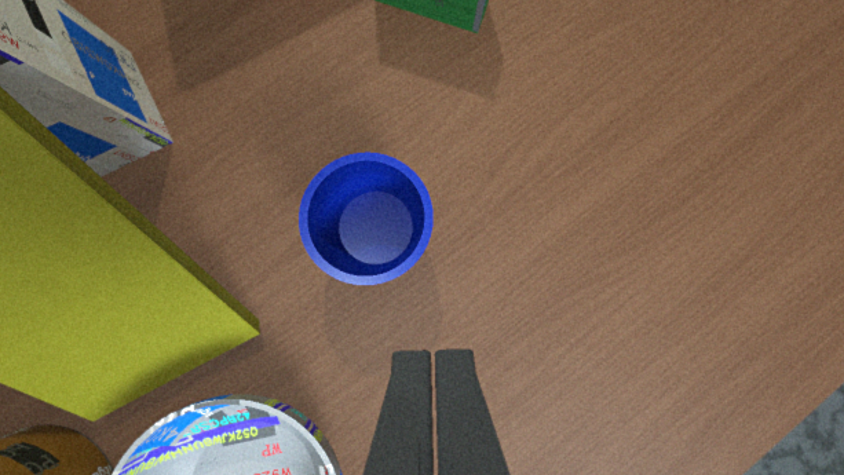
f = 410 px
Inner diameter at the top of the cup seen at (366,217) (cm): 4.3 centimetres
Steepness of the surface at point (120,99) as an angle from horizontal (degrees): 90°
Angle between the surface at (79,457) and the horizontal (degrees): 90°
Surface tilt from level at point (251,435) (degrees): 0°
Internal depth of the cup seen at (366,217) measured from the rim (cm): 3.1 centimetres
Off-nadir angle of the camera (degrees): 5°
